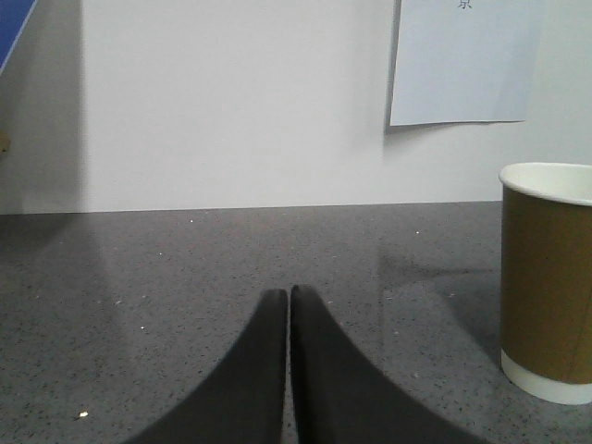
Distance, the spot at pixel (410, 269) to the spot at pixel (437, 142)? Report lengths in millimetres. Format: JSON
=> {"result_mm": 253}
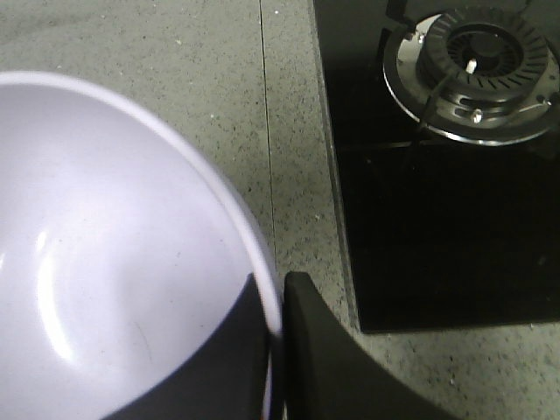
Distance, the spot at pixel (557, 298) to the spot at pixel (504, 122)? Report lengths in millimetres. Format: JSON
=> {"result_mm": 159}
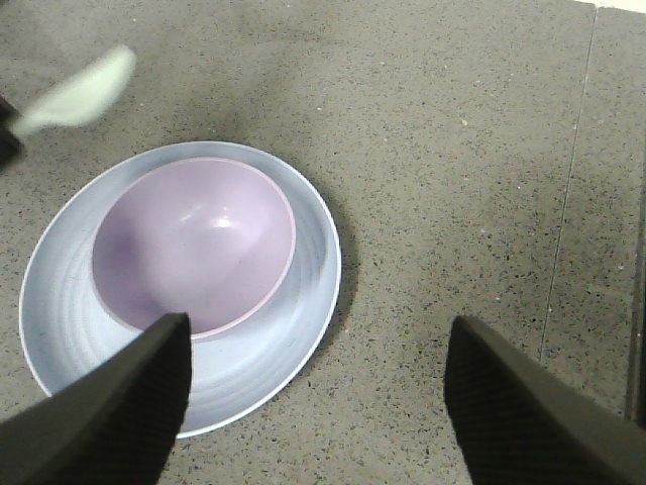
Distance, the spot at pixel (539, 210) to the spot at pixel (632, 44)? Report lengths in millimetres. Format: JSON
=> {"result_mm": 225}
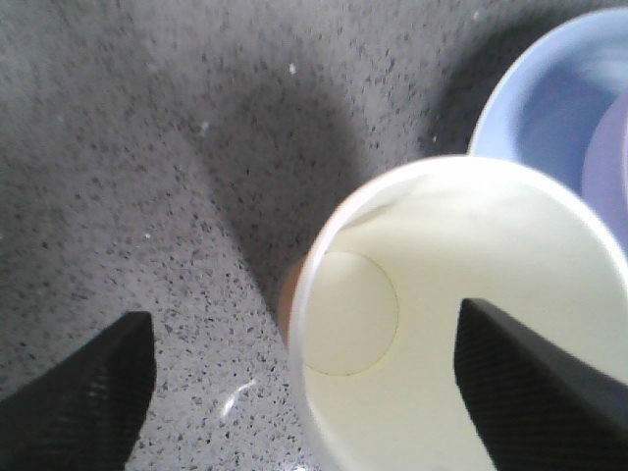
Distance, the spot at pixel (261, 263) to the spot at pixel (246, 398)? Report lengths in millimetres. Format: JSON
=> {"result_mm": 62}
